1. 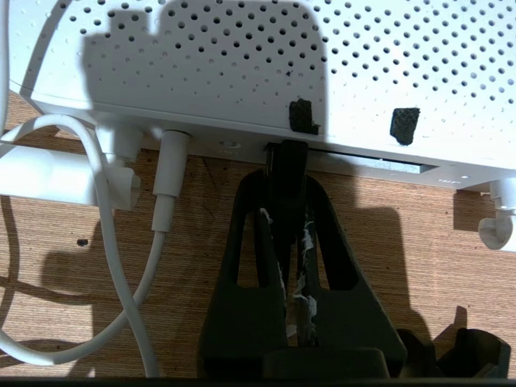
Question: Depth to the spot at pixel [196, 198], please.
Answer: 130 mm

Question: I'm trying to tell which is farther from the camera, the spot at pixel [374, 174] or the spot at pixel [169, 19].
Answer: the spot at pixel [374, 174]

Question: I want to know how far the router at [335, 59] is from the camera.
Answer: 102 mm

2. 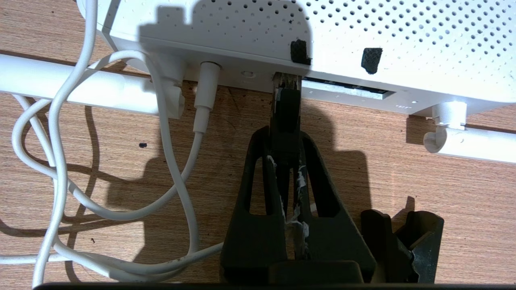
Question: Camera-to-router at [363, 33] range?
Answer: 108 mm

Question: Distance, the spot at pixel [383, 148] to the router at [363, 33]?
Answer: 65 mm

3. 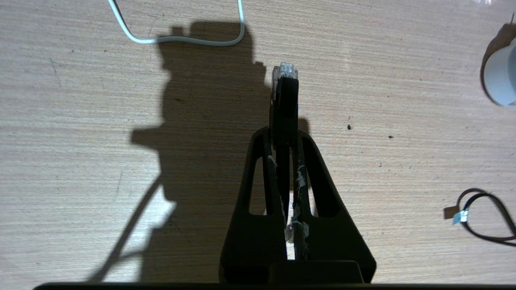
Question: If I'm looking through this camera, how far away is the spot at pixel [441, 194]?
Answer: 246 mm

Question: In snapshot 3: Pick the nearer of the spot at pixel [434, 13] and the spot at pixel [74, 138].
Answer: the spot at pixel [74, 138]

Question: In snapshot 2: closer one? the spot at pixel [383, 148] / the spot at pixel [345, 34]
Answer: the spot at pixel [345, 34]

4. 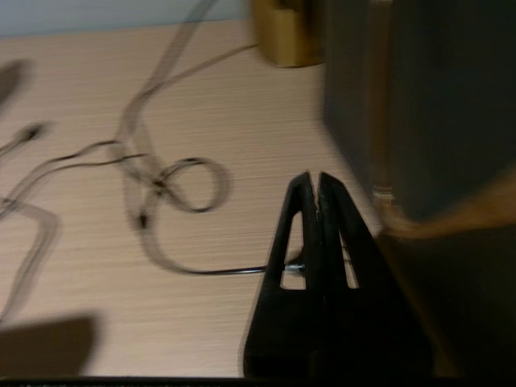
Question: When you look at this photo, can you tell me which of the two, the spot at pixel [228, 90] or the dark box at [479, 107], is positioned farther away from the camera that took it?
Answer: the spot at pixel [228, 90]

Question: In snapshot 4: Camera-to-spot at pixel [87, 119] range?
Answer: 441 mm

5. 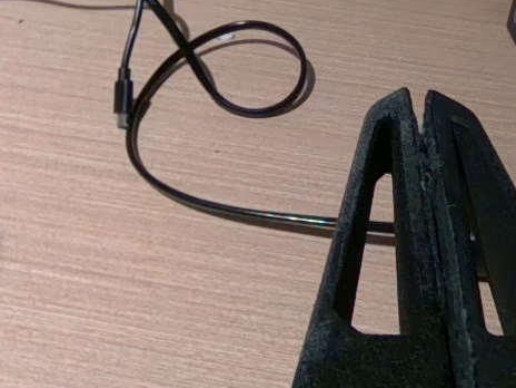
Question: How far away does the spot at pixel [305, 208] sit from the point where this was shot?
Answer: 314 mm

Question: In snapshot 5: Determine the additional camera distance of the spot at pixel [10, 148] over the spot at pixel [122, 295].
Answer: 56 mm

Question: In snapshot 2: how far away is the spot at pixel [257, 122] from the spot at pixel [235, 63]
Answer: 38 mm

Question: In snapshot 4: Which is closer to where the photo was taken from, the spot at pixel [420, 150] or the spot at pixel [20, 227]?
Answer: the spot at pixel [420, 150]

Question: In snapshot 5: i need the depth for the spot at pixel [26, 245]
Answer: 307 mm

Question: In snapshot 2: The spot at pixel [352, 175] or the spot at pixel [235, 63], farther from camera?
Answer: the spot at pixel [352, 175]

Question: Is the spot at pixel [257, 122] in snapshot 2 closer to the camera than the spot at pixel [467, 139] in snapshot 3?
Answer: yep

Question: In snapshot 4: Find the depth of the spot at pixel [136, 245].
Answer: 343 mm

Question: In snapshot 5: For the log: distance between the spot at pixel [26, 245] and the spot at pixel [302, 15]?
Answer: 201 mm

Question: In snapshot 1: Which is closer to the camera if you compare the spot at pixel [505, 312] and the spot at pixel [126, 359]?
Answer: the spot at pixel [126, 359]

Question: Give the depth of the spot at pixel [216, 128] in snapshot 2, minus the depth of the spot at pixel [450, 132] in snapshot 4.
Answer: -33 mm

